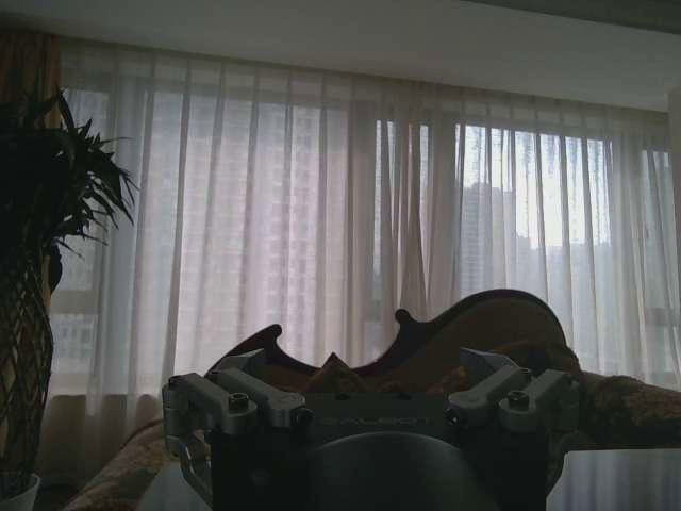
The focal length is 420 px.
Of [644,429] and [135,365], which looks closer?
[644,429]

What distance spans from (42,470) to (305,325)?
1.483 meters

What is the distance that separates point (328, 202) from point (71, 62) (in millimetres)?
1567

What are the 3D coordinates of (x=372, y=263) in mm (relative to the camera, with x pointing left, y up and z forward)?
(-182, -20, 2432)

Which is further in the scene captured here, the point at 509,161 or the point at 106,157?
the point at 509,161

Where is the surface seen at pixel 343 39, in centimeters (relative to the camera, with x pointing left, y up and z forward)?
(-0.8, 106.2, 200.6)

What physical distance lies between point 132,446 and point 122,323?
1.179 metres

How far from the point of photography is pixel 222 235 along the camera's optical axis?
2296 millimetres

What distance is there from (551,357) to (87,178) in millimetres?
1905

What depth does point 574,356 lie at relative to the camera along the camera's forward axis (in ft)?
5.520

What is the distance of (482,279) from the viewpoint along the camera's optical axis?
2563mm

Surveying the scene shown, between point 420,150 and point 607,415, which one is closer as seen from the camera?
point 607,415

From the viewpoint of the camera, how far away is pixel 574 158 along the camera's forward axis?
2744 millimetres

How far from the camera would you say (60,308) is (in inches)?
84.72

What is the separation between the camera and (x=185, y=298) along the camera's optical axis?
7.323 ft

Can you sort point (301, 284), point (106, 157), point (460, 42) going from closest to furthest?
point (106, 157)
point (460, 42)
point (301, 284)

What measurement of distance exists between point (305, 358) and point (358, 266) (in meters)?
0.592

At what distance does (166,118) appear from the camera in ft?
7.547

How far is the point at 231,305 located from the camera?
2271 mm

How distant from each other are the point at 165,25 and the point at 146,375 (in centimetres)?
173.0

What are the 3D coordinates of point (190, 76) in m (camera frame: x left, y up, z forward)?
(0.849, 1.037, 2.343)

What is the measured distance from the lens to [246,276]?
7.541ft

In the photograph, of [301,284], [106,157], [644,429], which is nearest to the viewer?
[644,429]
